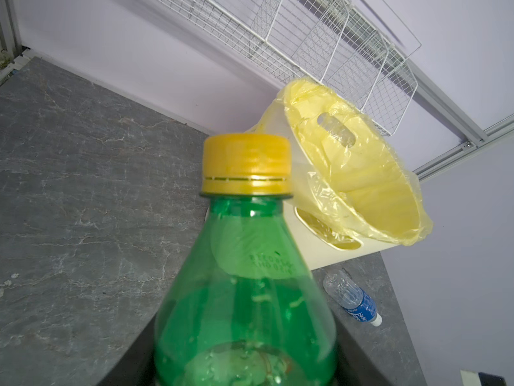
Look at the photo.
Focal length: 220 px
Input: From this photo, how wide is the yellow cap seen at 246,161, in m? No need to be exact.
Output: roughly 0.02 m
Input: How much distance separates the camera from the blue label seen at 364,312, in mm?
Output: Approximately 522 mm.
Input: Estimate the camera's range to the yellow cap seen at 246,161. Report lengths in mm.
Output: Approximately 67 mm.
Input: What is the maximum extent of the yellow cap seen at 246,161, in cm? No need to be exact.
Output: Roughly 3 cm at its longest.
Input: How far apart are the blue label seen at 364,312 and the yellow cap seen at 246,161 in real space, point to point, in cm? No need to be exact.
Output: My estimate is 61 cm.
